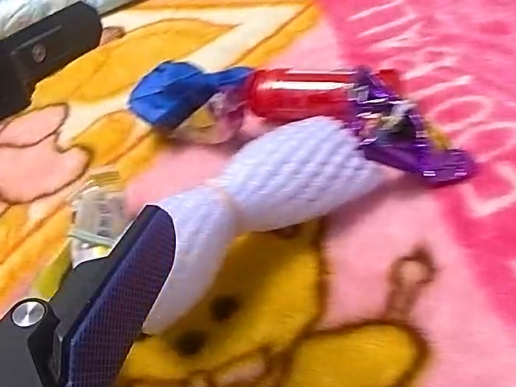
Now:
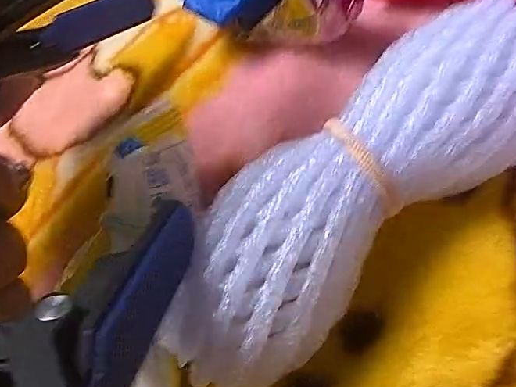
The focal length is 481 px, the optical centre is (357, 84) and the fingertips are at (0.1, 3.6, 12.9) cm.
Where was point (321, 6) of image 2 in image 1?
[217, 118]
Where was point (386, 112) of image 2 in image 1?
[239, 178]
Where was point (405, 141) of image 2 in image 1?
[248, 194]
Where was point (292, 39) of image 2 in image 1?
[199, 138]
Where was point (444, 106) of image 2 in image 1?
[272, 177]
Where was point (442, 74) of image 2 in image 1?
[274, 160]
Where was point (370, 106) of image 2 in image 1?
[231, 173]
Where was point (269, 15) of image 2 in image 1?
[185, 121]
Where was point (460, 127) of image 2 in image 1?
[279, 190]
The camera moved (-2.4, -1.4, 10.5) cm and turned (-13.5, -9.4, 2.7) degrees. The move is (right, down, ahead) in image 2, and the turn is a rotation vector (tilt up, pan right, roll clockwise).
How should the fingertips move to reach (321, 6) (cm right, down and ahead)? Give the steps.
Match in image 1: (217, 118)
Lens distortion: too large to triangulate
Estimated depth: about 18.2 cm
Right of the camera = (x - centre x) * depth / focal length = (321 - 357) * 18.2 / 481 = -1.4 cm
Down from the camera = (y - centre y) * depth / focal length = (6 - 84) * 18.2 / 481 = -3.0 cm
From the fingertips = (right, down, depth) - fingertips = (-1.4, -3.0, 18.2) - (0.1, 3.6, 12.9) = (-1.5, -6.6, 5.3) cm
Would closing now pinch that exact spot? no
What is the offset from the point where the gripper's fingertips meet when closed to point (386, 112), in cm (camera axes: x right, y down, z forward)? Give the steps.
Match in image 1: (239, 178)
Lens distortion: too large to triangulate
Estimated depth: about 11.9 cm
Right of the camera = (x - centre x) * depth / focal length = (386 - 357) * 11.9 / 481 = 0.7 cm
Down from the camera = (y - centre y) * depth / focal length = (112 - 84) * 11.9 / 481 = 0.7 cm
From the fingertips = (right, down, depth) - fingertips = (0.7, 0.7, 11.9) - (0.1, 3.6, 12.9) = (0.6, -2.9, -1.0) cm
Would closing now pinch that exact spot? no
